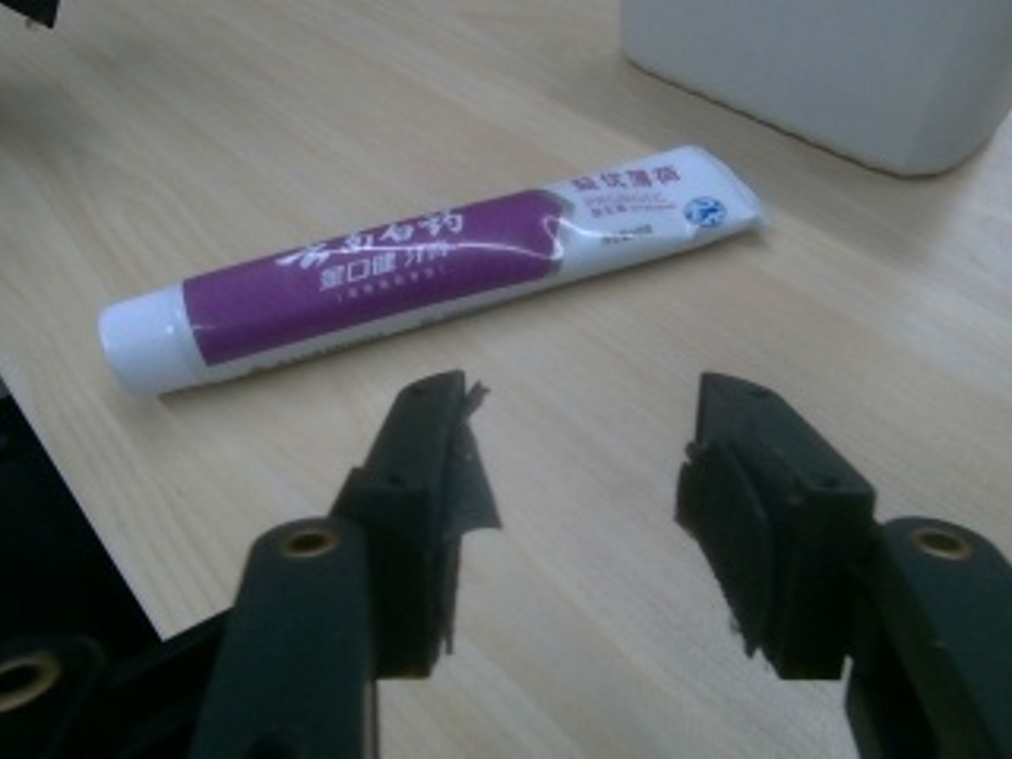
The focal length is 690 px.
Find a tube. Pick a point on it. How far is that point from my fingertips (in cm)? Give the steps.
Where the fingertips would meet: at (571, 419), depth ≈ 11.2 cm
Tube: at (362, 286), depth ≈ 19.1 cm
Forward = object depth − fingertip depth = 19.1 − 11.2 = 7.9 cm
Right of the fingertips ≈ -5.2 cm
Down from the fingertips ≈ -3.2 cm
Straight-line distance = √(forward² + right² + down²) = √(7.9² + (-5.2)² + (-3.2)²) = 10.0 cm
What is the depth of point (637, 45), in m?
0.28
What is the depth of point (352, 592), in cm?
6.2
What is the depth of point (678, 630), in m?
0.15
